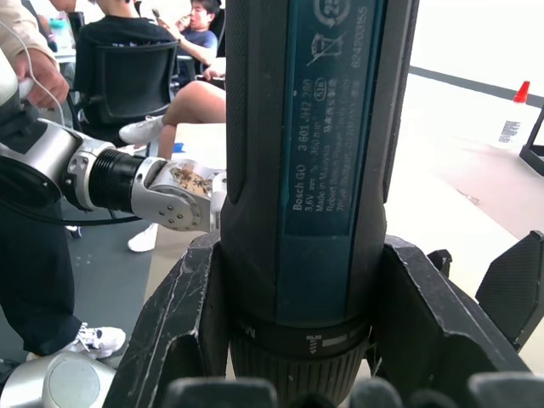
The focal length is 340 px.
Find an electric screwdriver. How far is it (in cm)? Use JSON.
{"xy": [318, 67], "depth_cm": 5.6}
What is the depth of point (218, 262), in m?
0.076
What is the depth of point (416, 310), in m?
0.062
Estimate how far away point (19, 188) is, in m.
0.276
